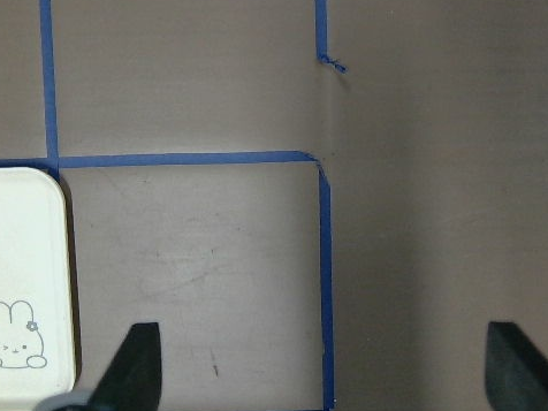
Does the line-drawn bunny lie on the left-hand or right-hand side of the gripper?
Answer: left
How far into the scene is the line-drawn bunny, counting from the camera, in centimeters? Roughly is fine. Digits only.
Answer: 48
